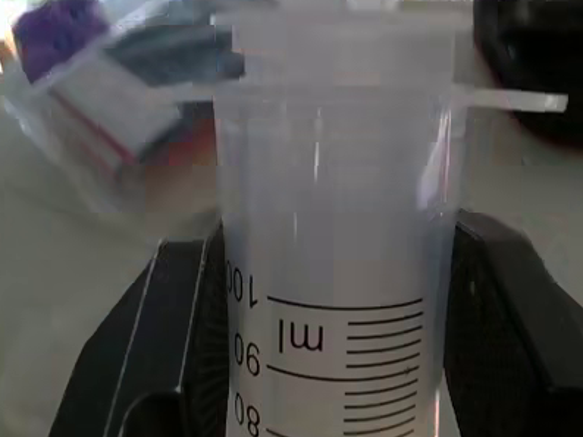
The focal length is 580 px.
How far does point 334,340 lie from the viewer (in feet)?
0.26

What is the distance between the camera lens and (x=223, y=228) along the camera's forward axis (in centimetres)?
8.9

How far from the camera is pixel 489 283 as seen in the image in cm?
7.6

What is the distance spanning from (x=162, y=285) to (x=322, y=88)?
0.03 meters

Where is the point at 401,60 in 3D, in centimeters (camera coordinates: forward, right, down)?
(7.6, 1.5, -2.1)

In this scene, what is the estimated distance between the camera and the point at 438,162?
0.08 meters

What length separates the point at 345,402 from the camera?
84mm

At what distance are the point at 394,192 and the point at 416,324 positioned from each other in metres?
0.02

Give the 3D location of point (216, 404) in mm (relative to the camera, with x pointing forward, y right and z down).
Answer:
(79, -10, 25)

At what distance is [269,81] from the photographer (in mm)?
80

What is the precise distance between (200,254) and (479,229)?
0.04 m

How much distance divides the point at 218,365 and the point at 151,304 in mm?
14

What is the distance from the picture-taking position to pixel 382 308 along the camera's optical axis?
3.12 inches

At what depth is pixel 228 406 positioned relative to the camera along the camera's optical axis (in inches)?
3.62

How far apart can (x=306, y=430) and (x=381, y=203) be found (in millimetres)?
36

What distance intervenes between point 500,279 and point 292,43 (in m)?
0.04

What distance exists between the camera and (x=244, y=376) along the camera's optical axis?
88 millimetres

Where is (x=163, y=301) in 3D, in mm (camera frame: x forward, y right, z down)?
(73, -16, 10)
